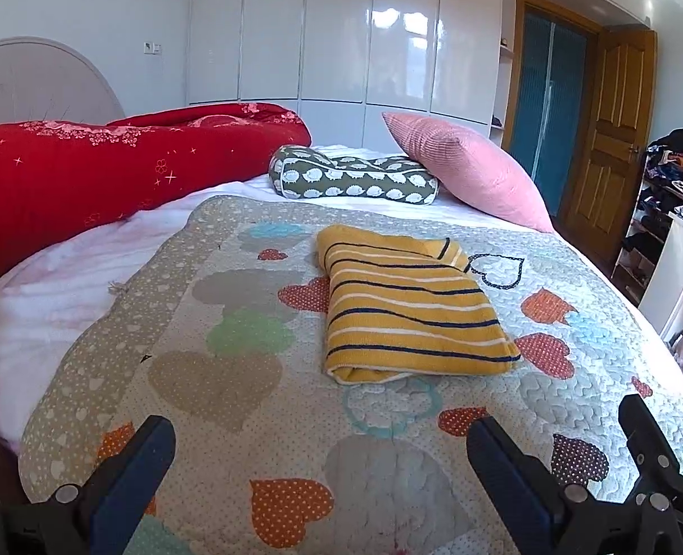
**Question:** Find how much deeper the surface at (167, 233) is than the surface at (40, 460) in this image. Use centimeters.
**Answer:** Roughly 42.1 centimeters

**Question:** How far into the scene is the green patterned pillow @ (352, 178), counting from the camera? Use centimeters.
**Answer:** Roughly 79.7 centimeters

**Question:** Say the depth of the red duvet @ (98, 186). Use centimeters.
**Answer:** Roughly 55.4 centimeters

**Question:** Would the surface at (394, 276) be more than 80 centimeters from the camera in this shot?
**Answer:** Nope

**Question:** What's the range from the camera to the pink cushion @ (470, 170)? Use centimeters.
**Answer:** Roughly 67.8 centimeters

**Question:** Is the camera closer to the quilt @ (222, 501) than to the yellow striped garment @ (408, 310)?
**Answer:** Yep

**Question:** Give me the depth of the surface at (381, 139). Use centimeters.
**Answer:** Roughly 219.2 centimeters

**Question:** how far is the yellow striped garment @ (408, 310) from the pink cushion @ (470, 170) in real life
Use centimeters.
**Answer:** Roughly 47.2 centimeters

